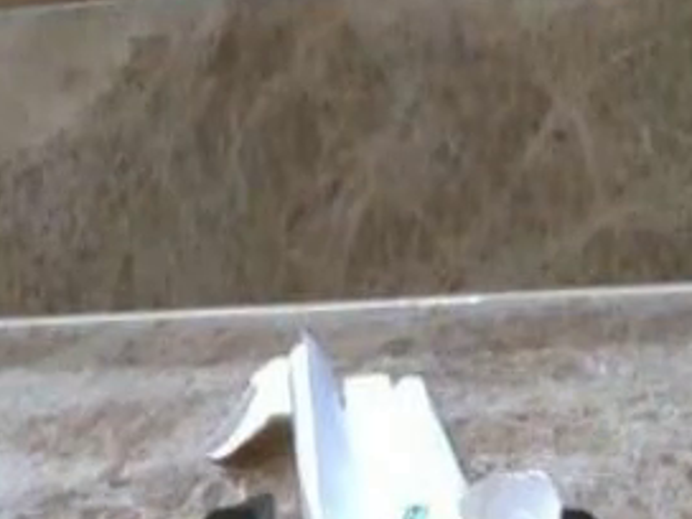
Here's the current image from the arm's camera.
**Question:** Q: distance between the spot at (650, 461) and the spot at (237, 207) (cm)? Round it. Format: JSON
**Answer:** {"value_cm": 22}

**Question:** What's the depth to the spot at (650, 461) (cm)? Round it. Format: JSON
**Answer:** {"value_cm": 29}

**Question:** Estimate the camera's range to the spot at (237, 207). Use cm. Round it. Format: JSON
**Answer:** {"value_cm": 41}

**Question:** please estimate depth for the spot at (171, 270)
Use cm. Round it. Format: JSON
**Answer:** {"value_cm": 43}

